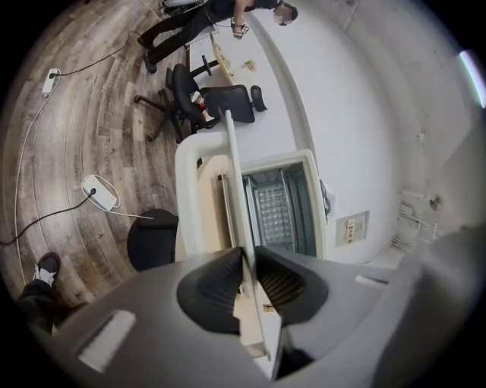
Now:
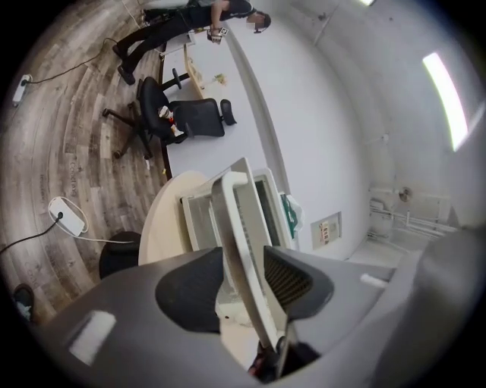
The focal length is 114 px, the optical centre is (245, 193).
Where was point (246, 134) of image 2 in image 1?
[276, 120]
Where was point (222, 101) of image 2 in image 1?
[253, 87]
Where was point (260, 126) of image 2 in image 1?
[292, 113]
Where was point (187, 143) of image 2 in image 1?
[217, 128]
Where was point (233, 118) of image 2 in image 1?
[263, 104]
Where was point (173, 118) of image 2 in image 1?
[204, 104]
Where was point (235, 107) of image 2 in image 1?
[265, 93]
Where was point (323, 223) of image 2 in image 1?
[349, 220]
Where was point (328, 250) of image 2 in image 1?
[349, 250]
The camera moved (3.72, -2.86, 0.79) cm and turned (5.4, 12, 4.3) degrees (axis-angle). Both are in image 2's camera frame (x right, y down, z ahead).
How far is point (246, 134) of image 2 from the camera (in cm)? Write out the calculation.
Same point in image 1: (276, 120)
Lens distortion: too large to triangulate
Estimated depth ≈ 131.2 cm
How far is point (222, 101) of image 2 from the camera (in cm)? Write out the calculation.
Same point in image 1: (253, 87)
Lens distortion: too large to triangulate
Estimated depth ≈ 111.9 cm
